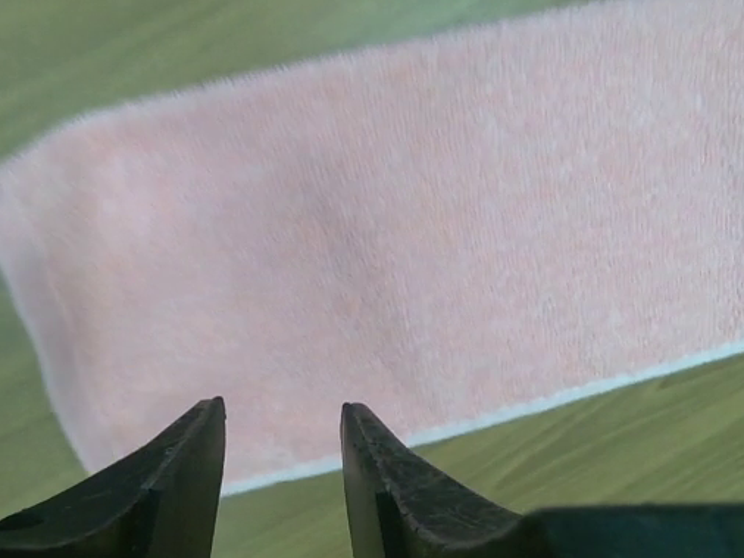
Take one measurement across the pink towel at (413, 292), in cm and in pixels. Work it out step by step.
Physical span ≈ 17.4 cm
Endpoints: (356, 53), (448, 434)
Span in pixels = √((448 - 356)² + (434 - 53)²) = 392 px
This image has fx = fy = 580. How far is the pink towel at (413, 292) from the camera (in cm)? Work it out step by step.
Distance from the camera = focal length × physical span / span in pixels = 580 × 17.4 / 392 = 25.7 cm
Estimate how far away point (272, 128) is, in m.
0.234
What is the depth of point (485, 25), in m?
0.235
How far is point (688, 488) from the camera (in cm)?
31.7
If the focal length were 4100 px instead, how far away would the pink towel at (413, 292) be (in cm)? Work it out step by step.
Distance from the camera = focal length × physical span / span in pixels = 4100 × 17.4 / 392 = 182.0 cm
